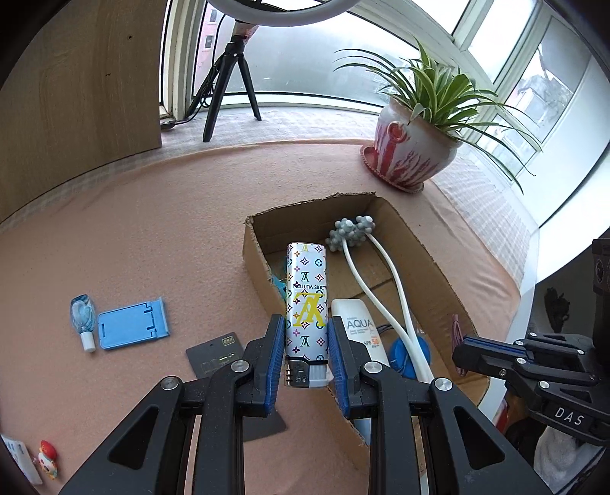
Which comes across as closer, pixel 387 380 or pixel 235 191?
pixel 387 380

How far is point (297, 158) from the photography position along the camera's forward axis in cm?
36.6

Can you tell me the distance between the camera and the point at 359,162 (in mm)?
420

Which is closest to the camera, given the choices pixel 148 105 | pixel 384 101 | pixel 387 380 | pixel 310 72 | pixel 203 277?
pixel 387 380

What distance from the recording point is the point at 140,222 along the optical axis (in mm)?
224

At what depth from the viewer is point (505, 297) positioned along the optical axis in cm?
34.9

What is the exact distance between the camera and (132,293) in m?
0.18

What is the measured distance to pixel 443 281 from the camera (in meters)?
0.22

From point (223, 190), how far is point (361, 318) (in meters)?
0.23

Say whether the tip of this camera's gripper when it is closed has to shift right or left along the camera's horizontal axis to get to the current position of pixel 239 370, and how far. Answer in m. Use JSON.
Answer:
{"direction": "left", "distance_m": 0.024}

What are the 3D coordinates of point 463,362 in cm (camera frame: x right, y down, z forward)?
(9.9, 6.5, 11.3)

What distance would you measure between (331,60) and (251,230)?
1.946ft

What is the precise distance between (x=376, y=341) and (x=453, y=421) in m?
0.15

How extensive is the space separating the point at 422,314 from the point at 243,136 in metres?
0.40

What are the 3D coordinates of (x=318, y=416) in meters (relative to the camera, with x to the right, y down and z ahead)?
(0.011, 0.140, 0.175)

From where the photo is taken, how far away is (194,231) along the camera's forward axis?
24.0cm

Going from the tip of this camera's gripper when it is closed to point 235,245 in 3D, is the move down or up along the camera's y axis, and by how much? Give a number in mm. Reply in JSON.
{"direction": "up", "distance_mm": 51}

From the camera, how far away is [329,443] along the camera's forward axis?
162 mm

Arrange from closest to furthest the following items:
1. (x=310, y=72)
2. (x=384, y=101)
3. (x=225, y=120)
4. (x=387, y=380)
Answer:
(x=387, y=380) < (x=225, y=120) < (x=310, y=72) < (x=384, y=101)

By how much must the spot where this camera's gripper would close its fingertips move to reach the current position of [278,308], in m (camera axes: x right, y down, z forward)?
(-0.020, 0.001, 0.038)

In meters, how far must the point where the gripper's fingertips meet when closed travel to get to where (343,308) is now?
0.09

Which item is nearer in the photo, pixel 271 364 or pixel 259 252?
pixel 271 364

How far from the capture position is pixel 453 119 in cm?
27.4

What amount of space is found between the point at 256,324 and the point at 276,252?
0.08 metres

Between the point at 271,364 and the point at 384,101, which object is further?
the point at 384,101

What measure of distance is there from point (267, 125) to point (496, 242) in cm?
62.3

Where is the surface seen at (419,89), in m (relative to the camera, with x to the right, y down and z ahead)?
(0.188, -0.283, 0.279)
